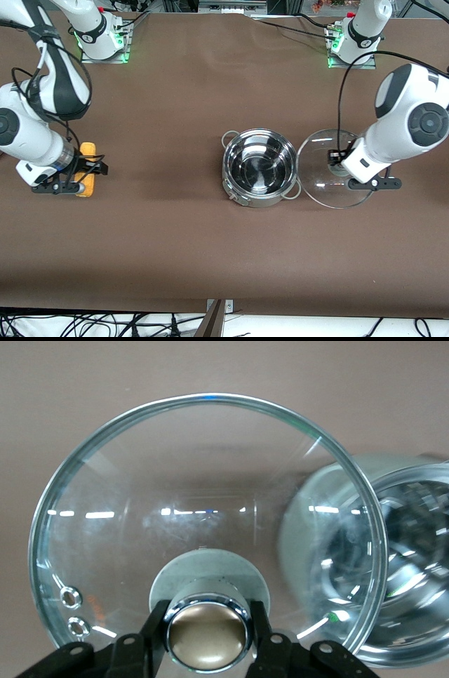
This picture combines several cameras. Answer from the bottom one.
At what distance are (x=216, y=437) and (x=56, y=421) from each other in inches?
8.33

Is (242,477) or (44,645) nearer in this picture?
(242,477)

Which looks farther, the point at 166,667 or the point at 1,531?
the point at 1,531

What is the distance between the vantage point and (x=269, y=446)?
14.11 inches

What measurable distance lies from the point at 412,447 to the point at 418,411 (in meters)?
0.049

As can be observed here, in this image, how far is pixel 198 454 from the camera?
0.355 m

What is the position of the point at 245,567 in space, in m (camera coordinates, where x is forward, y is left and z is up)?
(0.156, -0.011, -0.031)

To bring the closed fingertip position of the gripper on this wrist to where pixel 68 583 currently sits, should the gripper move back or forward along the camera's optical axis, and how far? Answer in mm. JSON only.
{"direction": "forward", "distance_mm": 29}

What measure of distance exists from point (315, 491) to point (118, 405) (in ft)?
0.891

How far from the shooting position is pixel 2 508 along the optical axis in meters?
0.380

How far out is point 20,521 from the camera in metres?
0.386

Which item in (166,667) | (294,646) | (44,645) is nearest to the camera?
(294,646)

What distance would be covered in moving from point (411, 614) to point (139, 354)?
495mm

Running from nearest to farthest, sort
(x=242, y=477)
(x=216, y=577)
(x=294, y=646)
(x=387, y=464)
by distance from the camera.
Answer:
(x=294, y=646)
(x=216, y=577)
(x=387, y=464)
(x=242, y=477)

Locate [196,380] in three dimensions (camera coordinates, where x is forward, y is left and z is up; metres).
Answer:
(0.348, 0.039, 0.170)

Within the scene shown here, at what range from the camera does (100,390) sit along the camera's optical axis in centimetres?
34.7

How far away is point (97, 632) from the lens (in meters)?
0.197

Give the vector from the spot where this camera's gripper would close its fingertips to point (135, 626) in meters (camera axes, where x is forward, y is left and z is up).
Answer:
(0.051, 0.062, -0.028)

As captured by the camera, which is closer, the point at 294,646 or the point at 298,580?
the point at 294,646

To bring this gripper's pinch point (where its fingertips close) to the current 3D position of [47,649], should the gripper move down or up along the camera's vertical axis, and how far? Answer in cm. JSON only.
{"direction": "down", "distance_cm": 16.3}

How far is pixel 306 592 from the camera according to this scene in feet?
0.904

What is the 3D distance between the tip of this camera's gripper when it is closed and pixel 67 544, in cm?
11.5

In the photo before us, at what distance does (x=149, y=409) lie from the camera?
16.2cm

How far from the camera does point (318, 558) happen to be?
0.264 m

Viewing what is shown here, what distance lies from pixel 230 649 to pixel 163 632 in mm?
35

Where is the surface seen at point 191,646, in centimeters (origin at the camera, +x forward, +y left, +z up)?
(12.9, 1.7, -6.4)

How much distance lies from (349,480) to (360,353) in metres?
0.264
